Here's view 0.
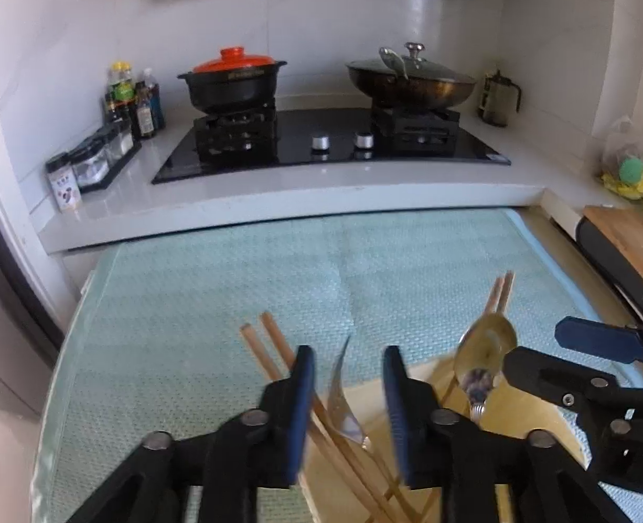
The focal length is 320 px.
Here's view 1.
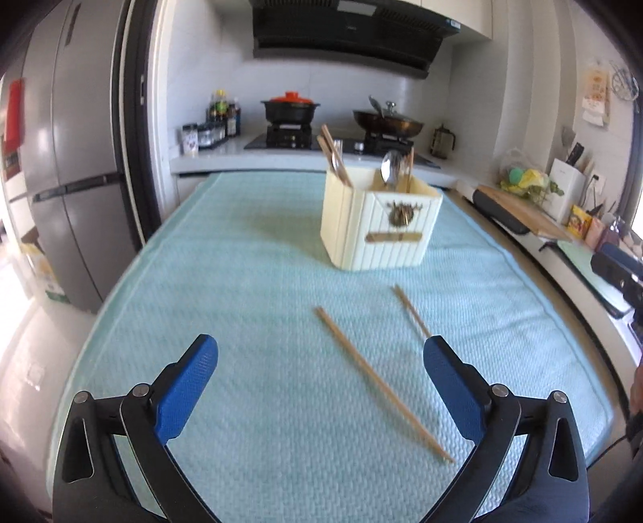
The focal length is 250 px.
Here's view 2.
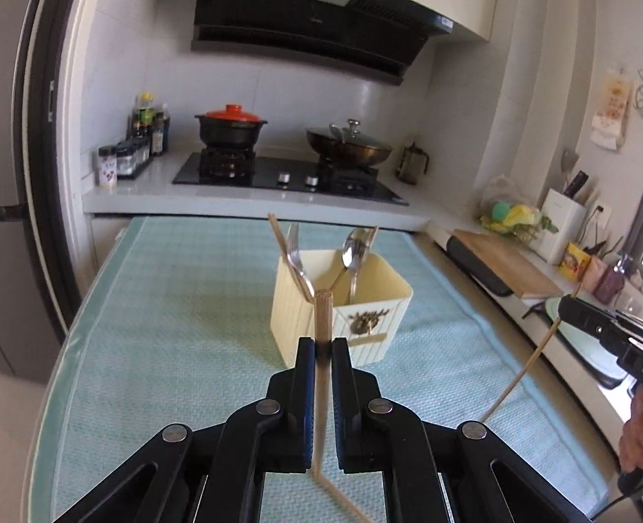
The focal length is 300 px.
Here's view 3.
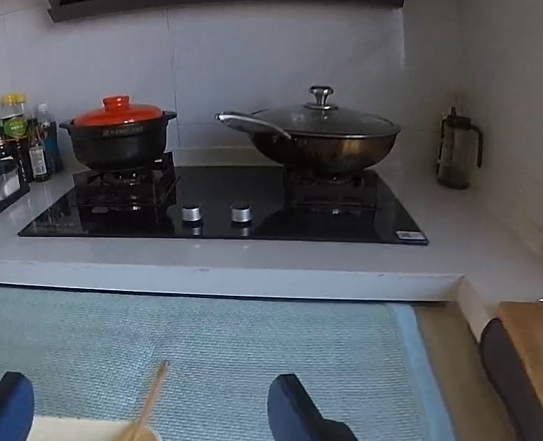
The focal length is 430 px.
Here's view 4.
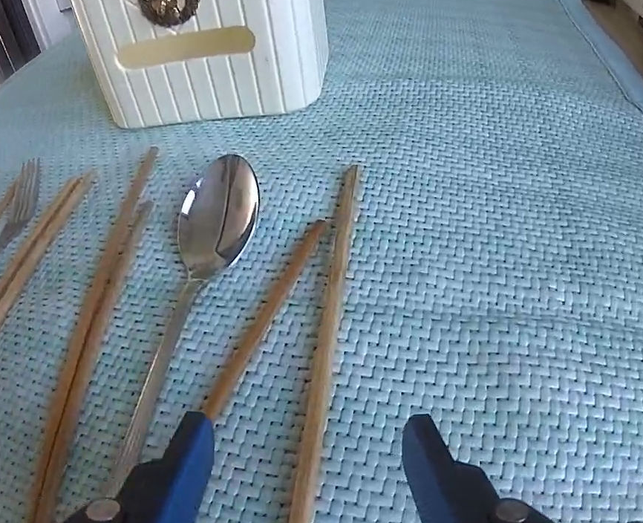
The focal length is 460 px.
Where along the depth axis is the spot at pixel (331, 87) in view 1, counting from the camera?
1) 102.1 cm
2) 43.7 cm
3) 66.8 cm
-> 1
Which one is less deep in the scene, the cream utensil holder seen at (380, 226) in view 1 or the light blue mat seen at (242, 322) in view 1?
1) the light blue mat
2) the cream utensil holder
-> 1
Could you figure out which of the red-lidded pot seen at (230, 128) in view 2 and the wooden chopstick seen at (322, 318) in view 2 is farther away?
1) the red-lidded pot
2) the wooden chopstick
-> 1
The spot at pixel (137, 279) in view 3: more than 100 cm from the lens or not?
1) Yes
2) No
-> 2
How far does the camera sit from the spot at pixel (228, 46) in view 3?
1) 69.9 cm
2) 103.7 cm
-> 2
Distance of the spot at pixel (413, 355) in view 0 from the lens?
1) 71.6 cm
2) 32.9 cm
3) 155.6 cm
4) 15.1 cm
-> 2
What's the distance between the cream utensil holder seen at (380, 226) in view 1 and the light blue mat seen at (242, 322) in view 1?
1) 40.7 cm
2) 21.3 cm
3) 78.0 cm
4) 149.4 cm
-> 2
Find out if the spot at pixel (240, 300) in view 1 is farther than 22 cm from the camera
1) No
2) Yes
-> 2
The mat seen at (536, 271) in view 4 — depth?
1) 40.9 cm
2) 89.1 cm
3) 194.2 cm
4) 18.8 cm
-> 4
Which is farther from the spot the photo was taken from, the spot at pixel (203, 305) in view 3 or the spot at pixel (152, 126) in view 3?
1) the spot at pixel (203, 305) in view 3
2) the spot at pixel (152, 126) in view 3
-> 2
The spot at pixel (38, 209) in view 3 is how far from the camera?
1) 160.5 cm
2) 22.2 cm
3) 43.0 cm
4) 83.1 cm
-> 4
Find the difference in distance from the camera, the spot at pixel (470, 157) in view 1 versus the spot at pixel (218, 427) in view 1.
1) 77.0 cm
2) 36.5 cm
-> 1
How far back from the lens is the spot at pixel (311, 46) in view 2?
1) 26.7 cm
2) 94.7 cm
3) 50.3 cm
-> 2
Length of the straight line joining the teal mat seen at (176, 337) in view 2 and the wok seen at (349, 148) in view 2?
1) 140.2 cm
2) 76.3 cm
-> 2
